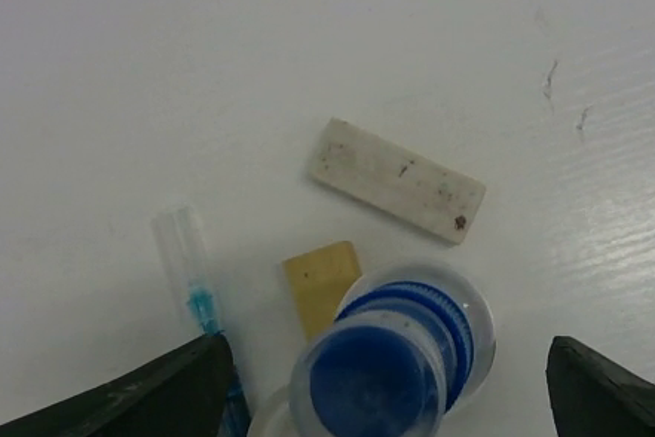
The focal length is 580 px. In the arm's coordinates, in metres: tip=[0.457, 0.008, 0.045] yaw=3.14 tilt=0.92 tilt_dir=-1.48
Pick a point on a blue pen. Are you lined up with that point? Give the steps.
Blue pen: at (174, 228)
Where the gripper would land, going straight down: (405, 338)
Gap right in the image: about -0.079 m
Gap up in the image: about 0.038 m
Image right, in the arm's axes = (cos(yaw), sin(yaw)) = (cos(3.14), sin(3.14)) = (-1.000, 0.002)
Image up, in the arm's axes = (-sin(yaw), cos(yaw)) = (-0.002, -1.000)
Move = gap right * image right + gap up * image up = -0.079 * (-1.000, 0.002) + 0.038 * (-0.002, -1.000) = (0.079, -0.038) m
New position = tip + move = (0.457, 0.008) + (0.079, -0.038) = (0.536, -0.030) m
Distance to move = sqrt(0.079^2 + (-0.038)^2) = 0.088 m
Lined up (within 0.02 m)? 0.088 >= 0.02, so no
